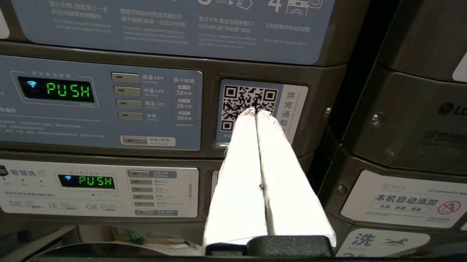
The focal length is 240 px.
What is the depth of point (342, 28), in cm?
24.6
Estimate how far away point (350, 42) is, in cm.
26.6
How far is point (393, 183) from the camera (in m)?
0.361
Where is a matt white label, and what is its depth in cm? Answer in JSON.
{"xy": [369, 242], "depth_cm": 44.1}
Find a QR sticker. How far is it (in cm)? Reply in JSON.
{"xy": [242, 97], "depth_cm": 27.6}
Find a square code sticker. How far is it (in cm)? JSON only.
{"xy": [274, 97], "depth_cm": 27.8}
